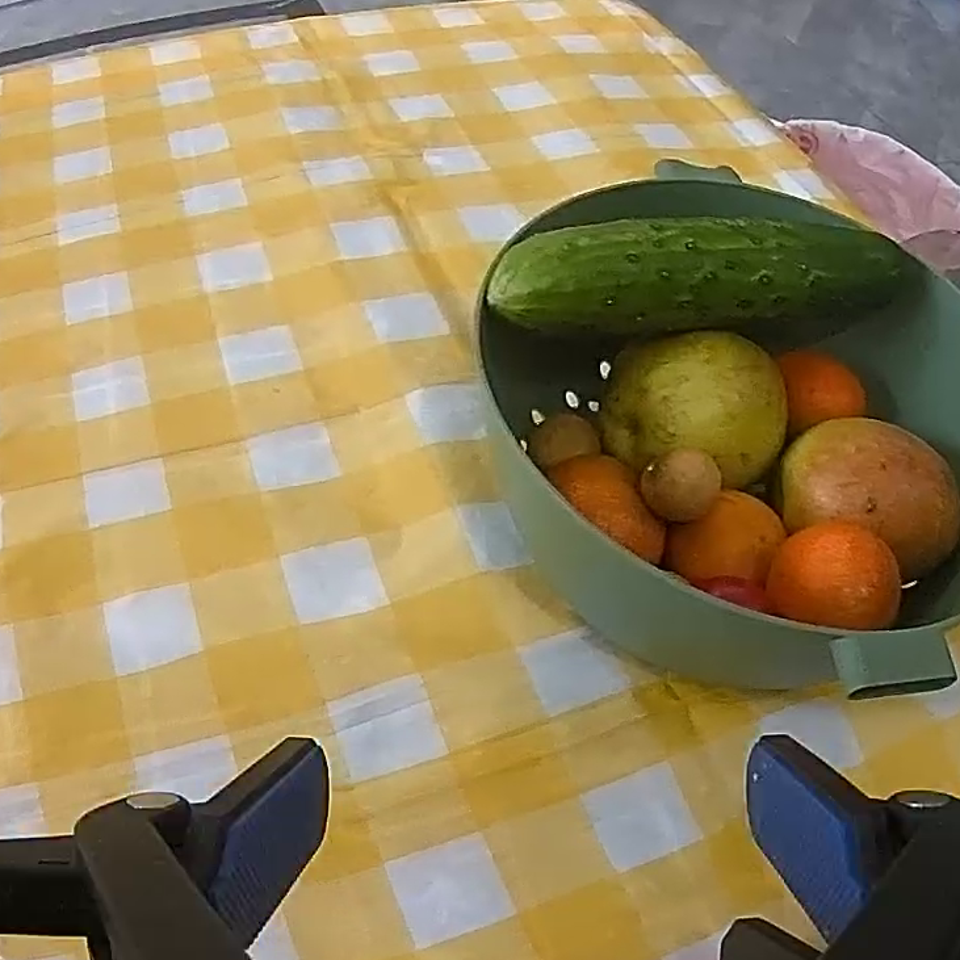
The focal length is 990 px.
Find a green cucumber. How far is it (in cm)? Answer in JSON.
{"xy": [696, 271], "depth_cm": 30.4}
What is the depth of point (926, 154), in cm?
142.6
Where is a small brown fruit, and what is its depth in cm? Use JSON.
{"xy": [680, 483], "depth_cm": 29.8}
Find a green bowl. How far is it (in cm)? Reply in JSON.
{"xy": [937, 365], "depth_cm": 34.5}
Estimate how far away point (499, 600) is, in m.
0.320
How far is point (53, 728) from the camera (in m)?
0.272
